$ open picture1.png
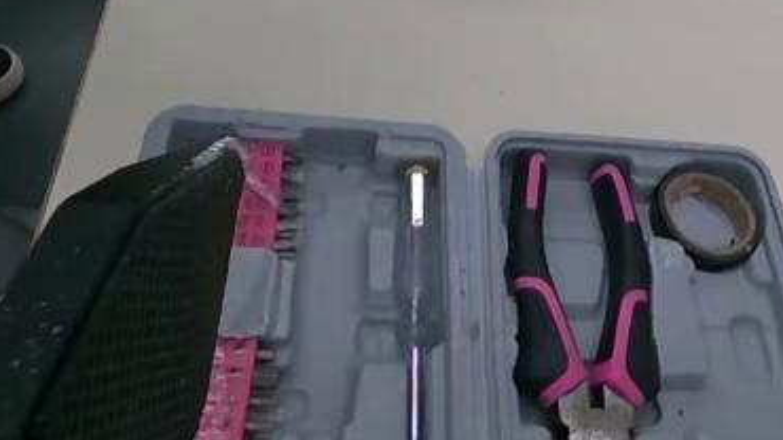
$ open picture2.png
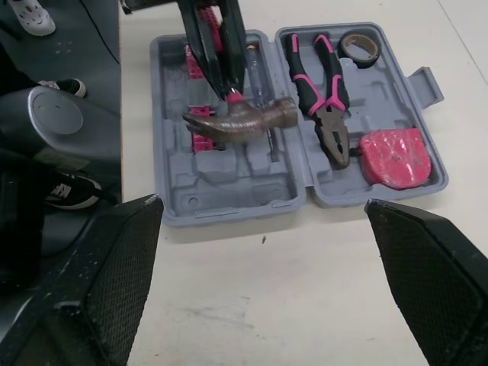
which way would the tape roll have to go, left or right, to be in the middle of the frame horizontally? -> Left.
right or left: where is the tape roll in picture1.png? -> Right.
